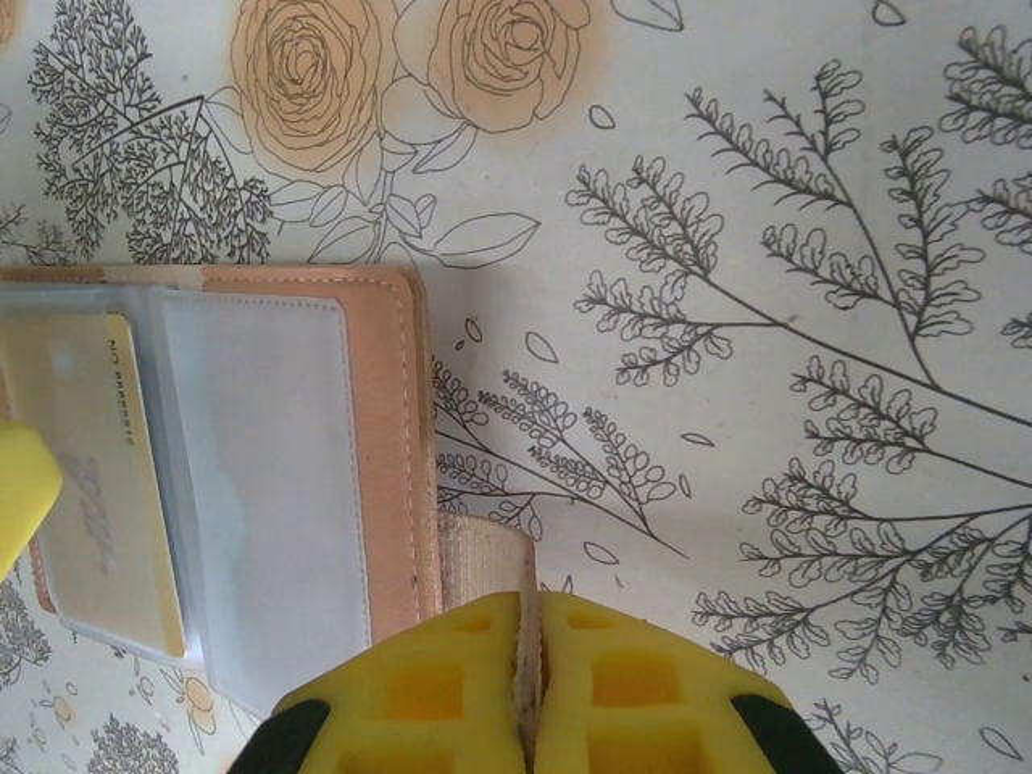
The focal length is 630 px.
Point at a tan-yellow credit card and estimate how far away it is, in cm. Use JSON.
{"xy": [70, 363], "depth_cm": 16.2}
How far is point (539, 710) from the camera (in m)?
0.062
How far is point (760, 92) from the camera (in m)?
0.084
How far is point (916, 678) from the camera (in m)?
0.090
